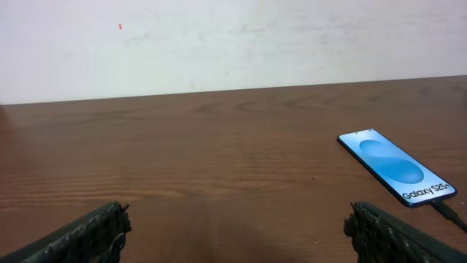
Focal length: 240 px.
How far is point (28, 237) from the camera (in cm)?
27.4
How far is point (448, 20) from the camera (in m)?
0.567
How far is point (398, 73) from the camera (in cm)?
63.1
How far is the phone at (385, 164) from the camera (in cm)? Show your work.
Actual span ≈ 15.3 cm
Edge pixels: (344, 134), (434, 199)
Apparent span = √((434 − 344)² + (199 − 134)²) = 111 px
Distance from the camera = focal length × actual span / apparent span = 240 × 15.3 / 111 = 33.1 cm
